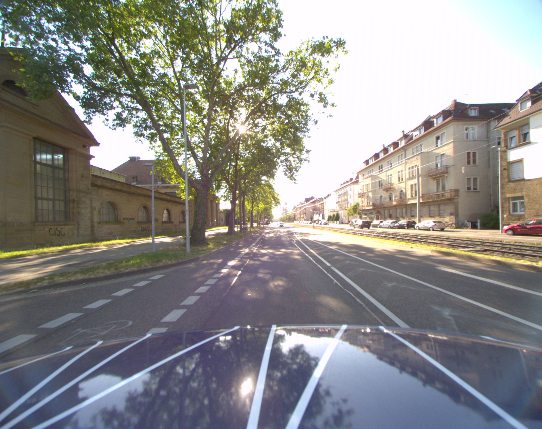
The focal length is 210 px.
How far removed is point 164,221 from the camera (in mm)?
28690

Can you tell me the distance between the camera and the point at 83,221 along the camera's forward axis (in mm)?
15938

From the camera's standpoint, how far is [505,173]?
23000mm

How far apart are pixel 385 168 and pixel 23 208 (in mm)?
54741

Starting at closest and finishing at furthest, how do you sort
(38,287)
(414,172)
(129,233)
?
(38,287) < (129,233) < (414,172)

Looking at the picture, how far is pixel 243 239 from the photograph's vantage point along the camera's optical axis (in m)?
23.8

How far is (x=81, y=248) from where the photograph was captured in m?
12.7

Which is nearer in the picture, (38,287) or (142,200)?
(38,287)

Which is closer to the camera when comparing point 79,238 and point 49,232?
point 49,232

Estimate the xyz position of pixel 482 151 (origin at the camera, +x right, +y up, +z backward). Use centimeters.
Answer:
(3030, 895, -2957)

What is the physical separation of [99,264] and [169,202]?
73.5 ft

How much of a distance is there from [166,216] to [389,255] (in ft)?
92.1

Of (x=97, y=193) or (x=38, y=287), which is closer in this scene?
(x=38, y=287)

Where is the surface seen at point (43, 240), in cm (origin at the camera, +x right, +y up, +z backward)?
(-1413, -167, -1315)

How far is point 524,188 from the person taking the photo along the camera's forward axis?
21.3m

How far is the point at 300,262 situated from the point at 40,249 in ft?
51.3

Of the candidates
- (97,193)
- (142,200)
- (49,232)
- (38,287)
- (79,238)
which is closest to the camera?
(38,287)

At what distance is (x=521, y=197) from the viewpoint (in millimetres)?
22088

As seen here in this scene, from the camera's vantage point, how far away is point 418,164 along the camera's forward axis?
35608 millimetres

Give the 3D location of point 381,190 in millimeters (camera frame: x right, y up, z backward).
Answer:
(26298, 5663, -49332)

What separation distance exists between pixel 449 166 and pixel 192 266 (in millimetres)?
37543

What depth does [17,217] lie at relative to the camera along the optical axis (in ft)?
38.8

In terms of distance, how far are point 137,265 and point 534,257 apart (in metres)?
16.0
